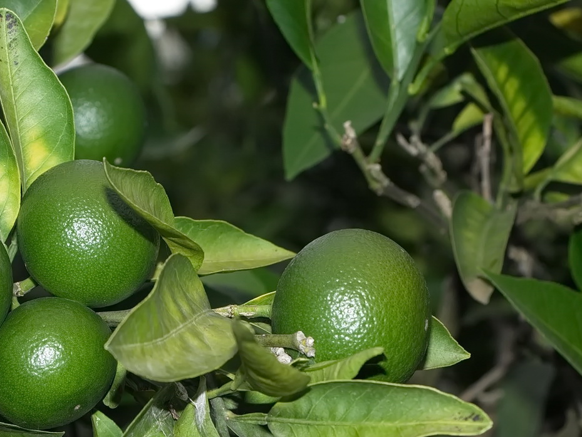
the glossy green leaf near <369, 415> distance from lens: 44 cm
